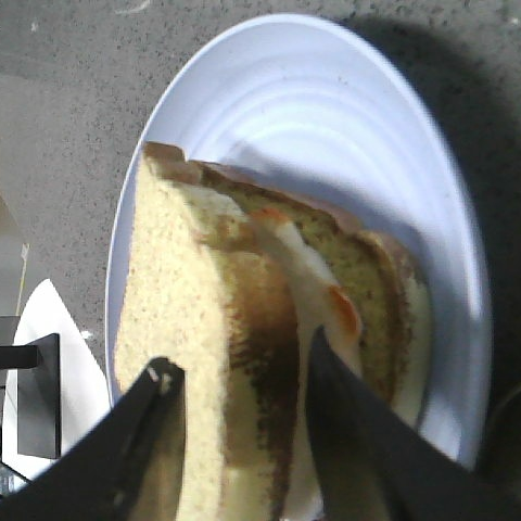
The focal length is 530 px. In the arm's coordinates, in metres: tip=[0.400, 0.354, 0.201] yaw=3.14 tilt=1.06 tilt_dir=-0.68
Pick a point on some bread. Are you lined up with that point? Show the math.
Bread: at (215, 303)
Spot straight below the gripper: (245, 394)
Offset right in the image: about 0.001 m
Offset up in the image: about 0.019 m
Image right, in the arm's axes = (cos(yaw), sin(yaw)) = (cos(3.14), sin(3.14)) = (-1.000, 0.002)
Image up, in the arm's axes = (-sin(yaw), cos(yaw)) = (-0.002, -1.000)
Move = offset right * image right + offset up * image up = 0.001 * (-1.000, 0.002) + 0.019 * (-0.002, -1.000) = (-0.001, -0.019) m
Goal = tip + move = (0.400, 0.354) + (-0.001, -0.019) = (0.399, 0.335) m
Length of the move = sqrt((-0.001)^2 + (-0.019)^2) = 0.019 m
Lined up (within 0.02 m)? 0.019 < 0.02, so yes
